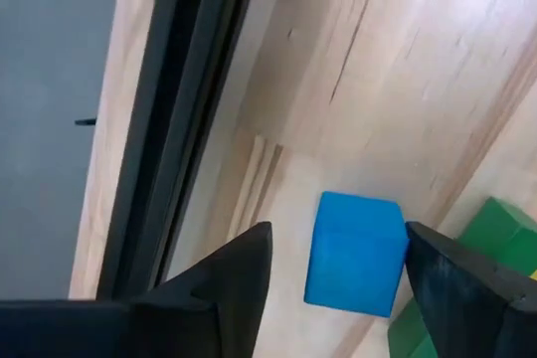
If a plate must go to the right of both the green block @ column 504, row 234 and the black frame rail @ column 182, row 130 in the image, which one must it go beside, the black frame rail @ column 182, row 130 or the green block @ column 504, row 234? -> The green block.
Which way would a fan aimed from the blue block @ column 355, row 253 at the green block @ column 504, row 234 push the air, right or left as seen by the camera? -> Right.
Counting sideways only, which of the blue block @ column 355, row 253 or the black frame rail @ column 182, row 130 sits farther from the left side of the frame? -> The blue block.
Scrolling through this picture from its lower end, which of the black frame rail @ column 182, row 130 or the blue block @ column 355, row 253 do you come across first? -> The blue block.
